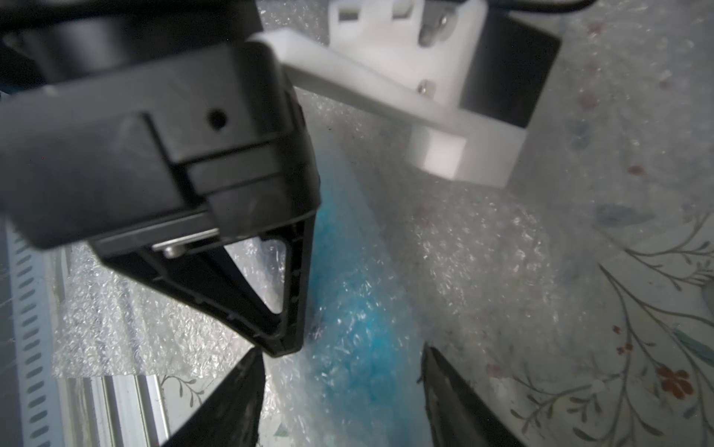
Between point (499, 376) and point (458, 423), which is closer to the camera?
point (458, 423)

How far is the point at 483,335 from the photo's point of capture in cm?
16.1

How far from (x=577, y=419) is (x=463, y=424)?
0.148 m

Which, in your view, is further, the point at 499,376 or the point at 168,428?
the point at 168,428

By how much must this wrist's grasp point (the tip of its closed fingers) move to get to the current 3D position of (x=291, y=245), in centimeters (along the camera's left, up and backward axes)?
(1.9, 4.2, 0.9)

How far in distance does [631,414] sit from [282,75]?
23.8 cm

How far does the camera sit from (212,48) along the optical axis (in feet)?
0.171

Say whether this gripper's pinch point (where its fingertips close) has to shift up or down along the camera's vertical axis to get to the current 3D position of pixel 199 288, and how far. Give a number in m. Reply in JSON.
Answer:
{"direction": "up", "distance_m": 0.027}

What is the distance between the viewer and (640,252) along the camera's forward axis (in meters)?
0.155

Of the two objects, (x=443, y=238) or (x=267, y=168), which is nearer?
(x=267, y=168)

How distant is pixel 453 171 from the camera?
80mm

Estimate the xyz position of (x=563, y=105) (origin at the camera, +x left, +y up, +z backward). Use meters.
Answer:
(-0.154, 0.075, -0.177)

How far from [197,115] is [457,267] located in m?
0.167

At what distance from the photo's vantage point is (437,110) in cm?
7.3

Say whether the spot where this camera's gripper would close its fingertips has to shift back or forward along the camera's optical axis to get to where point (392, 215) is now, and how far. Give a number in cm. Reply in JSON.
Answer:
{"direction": "forward", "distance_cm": 8.9}

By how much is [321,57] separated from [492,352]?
0.592 ft

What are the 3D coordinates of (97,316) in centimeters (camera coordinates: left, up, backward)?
(21.2, -7.7, -21.4)

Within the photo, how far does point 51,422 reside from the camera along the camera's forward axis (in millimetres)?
203

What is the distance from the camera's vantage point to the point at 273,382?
184 mm

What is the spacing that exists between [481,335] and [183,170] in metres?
0.181

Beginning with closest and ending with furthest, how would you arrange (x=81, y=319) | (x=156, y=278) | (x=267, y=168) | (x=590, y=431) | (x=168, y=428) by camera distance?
1. (x=267, y=168)
2. (x=156, y=278)
3. (x=590, y=431)
4. (x=168, y=428)
5. (x=81, y=319)

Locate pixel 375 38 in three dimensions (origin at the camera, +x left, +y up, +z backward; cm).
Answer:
(-0.9, 5.1, -7.6)

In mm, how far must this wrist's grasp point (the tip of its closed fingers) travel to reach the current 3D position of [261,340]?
41

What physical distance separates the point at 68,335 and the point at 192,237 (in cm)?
25.8

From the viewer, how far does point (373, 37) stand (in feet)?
0.249

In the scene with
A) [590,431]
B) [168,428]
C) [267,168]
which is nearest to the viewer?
[267,168]

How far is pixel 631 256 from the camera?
0.155 metres
